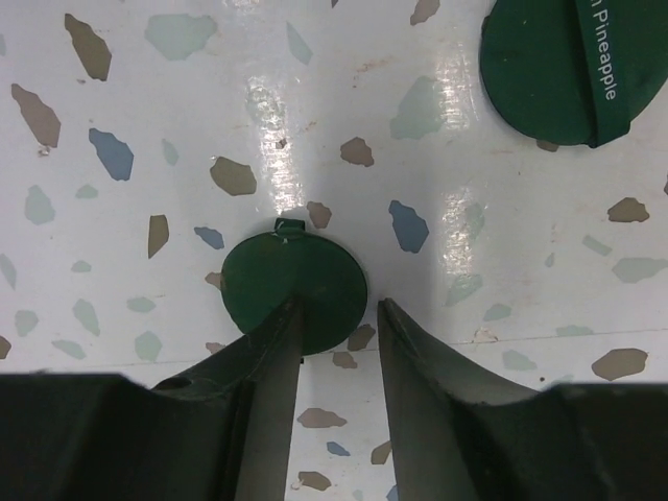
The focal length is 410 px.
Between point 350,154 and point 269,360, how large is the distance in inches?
2.78

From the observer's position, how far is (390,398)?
0.385ft

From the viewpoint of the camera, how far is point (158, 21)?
0.120m

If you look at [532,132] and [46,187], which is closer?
[532,132]

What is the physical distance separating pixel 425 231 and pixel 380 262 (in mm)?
19

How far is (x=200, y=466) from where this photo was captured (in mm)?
57

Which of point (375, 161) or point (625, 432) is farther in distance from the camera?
point (375, 161)

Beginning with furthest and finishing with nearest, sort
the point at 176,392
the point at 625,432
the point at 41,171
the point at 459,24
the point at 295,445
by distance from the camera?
the point at 295,445 > the point at 41,171 > the point at 459,24 > the point at 176,392 > the point at 625,432

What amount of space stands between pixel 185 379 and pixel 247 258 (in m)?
0.071

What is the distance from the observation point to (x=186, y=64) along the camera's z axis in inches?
4.88

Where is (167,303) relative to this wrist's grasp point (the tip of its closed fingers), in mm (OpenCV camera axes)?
(-67, 0, 11)

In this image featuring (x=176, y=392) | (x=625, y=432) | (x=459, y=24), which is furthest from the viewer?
(x=459, y=24)

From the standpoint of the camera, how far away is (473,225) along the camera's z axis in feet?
0.447

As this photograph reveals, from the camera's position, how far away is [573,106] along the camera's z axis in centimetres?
11.2

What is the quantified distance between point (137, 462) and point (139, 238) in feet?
0.408

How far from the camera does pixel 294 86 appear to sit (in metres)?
0.124

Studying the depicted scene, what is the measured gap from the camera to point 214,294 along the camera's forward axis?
15.6 centimetres

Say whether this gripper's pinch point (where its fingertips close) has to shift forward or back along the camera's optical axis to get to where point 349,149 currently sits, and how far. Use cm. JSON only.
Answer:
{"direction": "back", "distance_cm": 2.0}

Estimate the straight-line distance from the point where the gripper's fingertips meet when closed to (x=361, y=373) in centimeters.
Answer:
3.4

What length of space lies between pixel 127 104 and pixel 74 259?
0.215 feet

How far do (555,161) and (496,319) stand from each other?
59 millimetres

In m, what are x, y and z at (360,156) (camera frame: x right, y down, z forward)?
(0.006, -0.032, 0.130)

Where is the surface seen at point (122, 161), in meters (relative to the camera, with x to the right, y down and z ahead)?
(-0.075, -0.032, 0.138)

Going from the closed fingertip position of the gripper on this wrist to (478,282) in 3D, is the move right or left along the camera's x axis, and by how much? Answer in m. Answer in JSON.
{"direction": "right", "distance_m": 0.049}

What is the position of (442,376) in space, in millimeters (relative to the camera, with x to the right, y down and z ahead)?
(19, 23, 77)

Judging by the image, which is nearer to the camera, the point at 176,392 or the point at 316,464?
the point at 176,392

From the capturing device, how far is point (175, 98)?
12.8cm
